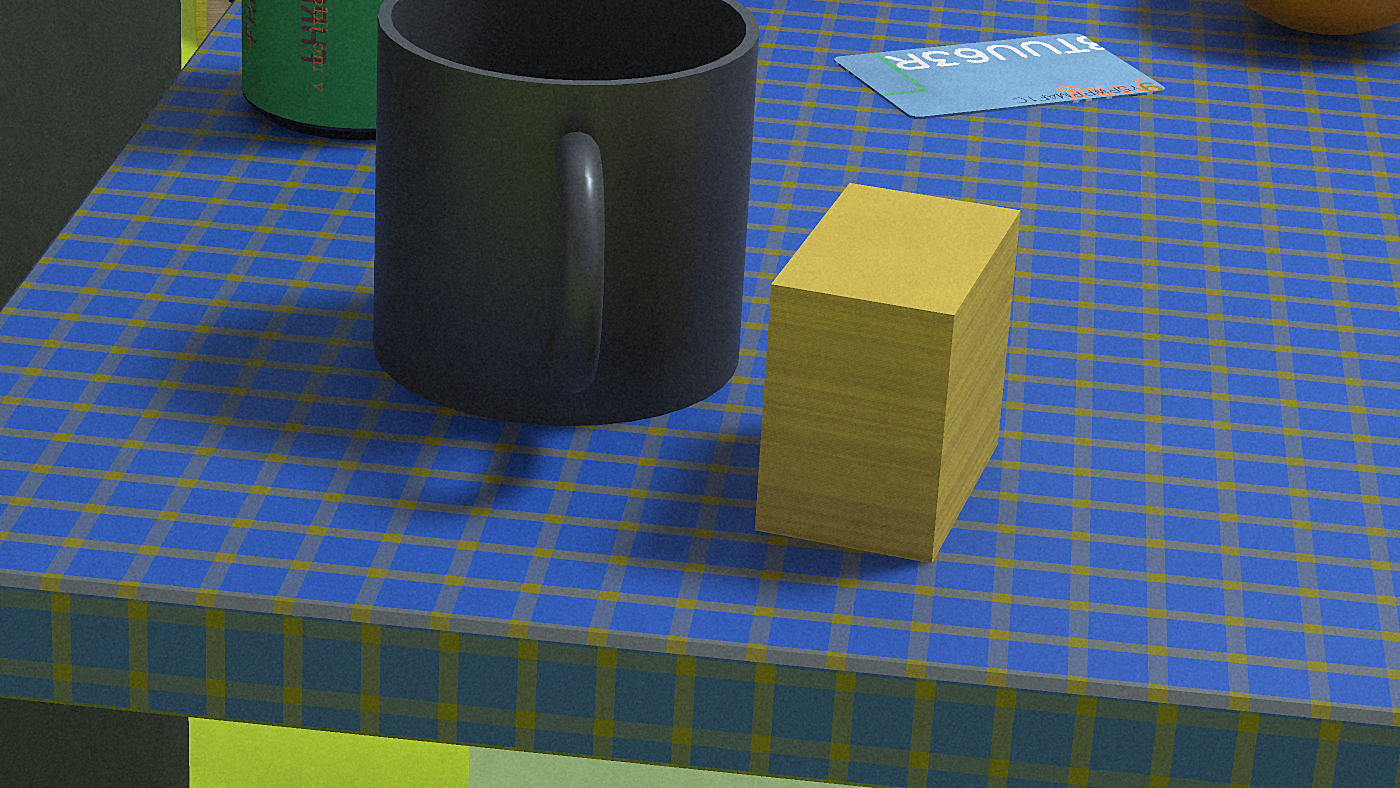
Query: Which is nearer to the camera, would you say: the spot at column 417, row 332 or the card near column 997, row 75? Tell me briefly.
Result: The spot at column 417, row 332 is nearer the lens.
Query: Give the 3D distance separating the spot at column 923, row 304 and the mug near column 562, row 203. No need to be exact. Tell me briefly.
Result: 8 cm or so.
Query: Camera-to-mug near column 562, row 203 range? No need to be exact. Tell me briefly.
Result: It's roughly 74 cm from the lens.
